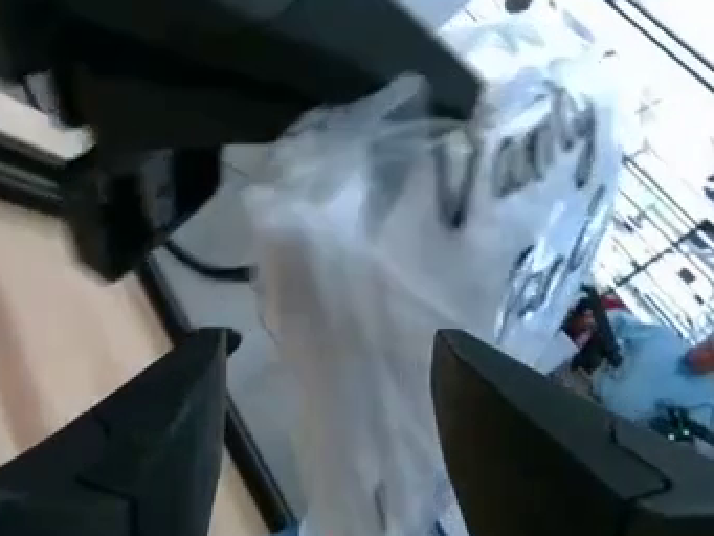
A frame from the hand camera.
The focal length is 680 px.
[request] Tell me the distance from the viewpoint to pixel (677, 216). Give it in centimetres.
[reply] 407.8
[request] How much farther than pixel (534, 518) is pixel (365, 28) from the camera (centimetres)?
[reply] 3.9
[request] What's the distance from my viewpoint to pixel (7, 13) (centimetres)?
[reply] 12.9
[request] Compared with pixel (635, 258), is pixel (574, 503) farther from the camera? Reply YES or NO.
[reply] NO
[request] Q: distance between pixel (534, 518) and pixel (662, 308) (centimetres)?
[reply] 435.0
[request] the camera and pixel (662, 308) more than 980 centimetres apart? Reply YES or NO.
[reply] NO
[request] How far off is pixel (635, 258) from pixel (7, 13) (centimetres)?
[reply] 433.5
